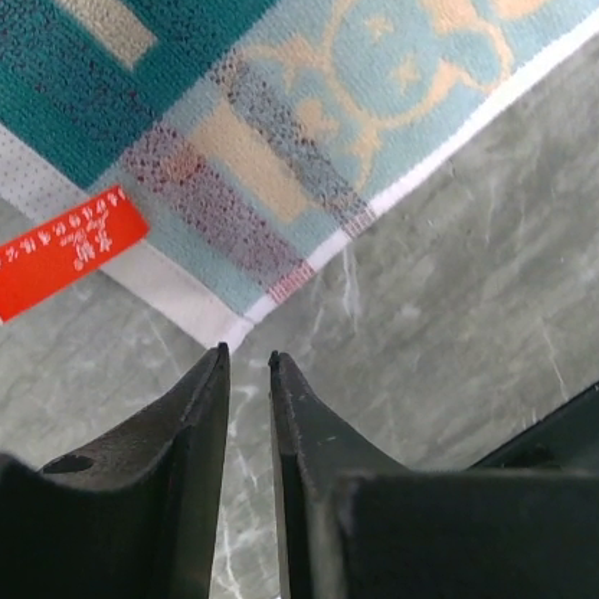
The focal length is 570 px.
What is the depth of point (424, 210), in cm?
18.3
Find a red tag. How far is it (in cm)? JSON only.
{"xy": [29, 269], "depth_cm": 12.6}
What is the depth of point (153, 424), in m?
0.093
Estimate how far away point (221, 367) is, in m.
0.128
